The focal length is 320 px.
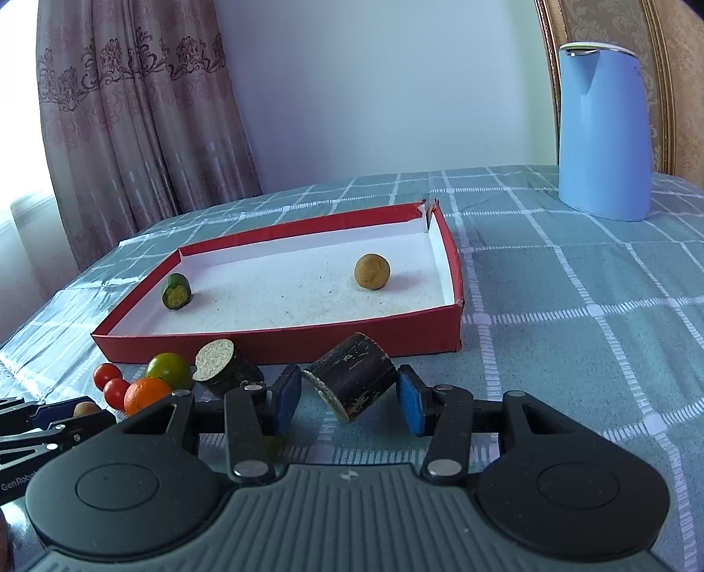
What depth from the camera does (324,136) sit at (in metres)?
1.162

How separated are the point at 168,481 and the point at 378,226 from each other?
0.324 metres

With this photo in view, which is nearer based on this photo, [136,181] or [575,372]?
[575,372]

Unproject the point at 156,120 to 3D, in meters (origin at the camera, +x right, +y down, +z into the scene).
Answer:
(-0.682, -0.614, 0.912)

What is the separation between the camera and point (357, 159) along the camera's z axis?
1.165 meters

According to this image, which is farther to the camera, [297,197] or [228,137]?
[228,137]

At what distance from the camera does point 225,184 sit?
50.19 inches

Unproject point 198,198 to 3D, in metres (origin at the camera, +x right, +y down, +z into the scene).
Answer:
(-0.553, -0.348, 1.094)

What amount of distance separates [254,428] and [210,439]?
0.112 meters

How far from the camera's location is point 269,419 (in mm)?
91

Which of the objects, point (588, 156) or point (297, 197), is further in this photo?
point (297, 197)

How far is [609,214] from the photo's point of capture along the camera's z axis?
1.012ft

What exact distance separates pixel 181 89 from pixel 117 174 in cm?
47.0

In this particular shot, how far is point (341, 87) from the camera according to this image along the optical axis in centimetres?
102.6

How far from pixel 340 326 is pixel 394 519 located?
0.144 m

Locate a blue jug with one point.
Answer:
(605, 132)

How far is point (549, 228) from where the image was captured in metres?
0.310

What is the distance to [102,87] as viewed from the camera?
671 mm
